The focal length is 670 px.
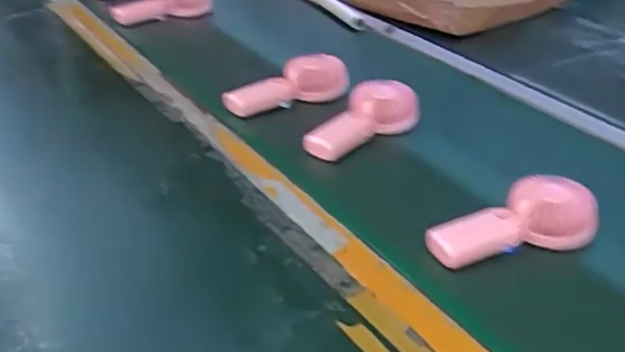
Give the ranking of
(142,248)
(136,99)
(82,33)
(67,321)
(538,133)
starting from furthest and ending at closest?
(82,33) → (136,99) → (538,133) → (142,248) → (67,321)

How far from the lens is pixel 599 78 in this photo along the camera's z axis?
3.565 feet

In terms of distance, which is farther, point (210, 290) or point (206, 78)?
point (206, 78)

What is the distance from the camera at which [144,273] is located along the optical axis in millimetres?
664

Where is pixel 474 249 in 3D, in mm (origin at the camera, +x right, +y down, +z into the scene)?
(161, 73, 653)

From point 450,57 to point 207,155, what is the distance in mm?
498

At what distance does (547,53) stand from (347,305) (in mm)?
760

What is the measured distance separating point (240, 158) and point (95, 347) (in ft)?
1.00

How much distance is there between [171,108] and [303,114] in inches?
7.13

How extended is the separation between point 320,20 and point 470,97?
393 millimetres

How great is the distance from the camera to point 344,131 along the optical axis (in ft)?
2.77

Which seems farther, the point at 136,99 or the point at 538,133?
the point at 136,99

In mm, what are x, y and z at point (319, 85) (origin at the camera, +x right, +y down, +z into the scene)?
(12, -132, 972)

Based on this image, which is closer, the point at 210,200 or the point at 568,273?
the point at 568,273

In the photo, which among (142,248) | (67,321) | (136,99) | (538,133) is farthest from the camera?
(136,99)

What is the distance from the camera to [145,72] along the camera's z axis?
1.05 m

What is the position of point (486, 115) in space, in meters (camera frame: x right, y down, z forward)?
(0.255, -0.089, 0.960)

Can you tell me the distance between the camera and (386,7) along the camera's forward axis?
125.1cm

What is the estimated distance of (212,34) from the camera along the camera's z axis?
127.5 centimetres

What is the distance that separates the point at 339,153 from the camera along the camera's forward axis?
83.7 cm

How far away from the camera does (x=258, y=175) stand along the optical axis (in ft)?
2.61

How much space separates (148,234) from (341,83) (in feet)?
1.28

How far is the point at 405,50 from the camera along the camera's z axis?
116.0 cm
